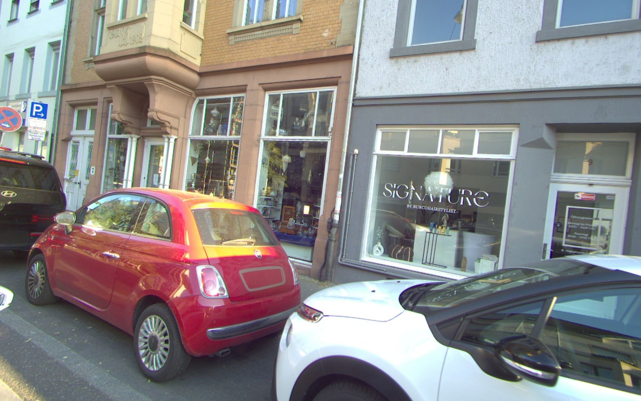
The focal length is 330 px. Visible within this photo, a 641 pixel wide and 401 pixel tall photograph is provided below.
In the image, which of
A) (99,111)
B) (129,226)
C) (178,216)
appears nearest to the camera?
(178,216)

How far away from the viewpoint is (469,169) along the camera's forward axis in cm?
927

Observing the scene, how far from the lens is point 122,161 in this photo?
10815mm

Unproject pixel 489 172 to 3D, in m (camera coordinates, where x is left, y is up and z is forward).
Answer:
(-4.75, 1.00, 9.31)

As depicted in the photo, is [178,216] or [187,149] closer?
[178,216]

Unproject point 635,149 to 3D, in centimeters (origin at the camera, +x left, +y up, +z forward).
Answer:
(-469, 87, 493)

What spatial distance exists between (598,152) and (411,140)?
2.85 m

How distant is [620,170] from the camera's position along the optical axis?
4.99 m

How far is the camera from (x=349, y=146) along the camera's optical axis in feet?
21.5

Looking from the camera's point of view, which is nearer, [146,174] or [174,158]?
[174,158]

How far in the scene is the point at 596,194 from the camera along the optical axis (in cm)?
514

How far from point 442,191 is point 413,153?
84cm

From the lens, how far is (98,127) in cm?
1095

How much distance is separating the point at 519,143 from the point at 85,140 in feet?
44.1

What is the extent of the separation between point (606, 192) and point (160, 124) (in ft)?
31.0

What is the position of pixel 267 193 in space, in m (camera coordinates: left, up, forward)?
(1.31, 0.36, 7.94)

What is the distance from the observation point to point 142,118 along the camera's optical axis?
31.3 feet

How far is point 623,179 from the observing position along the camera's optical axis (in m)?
4.96

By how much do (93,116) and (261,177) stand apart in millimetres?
7908

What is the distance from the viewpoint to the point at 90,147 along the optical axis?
11688mm

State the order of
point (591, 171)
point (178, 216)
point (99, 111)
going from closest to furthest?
point (178, 216) < point (591, 171) < point (99, 111)

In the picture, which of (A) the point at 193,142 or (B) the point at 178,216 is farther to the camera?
(A) the point at 193,142

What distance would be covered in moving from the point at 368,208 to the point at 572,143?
3.50 m
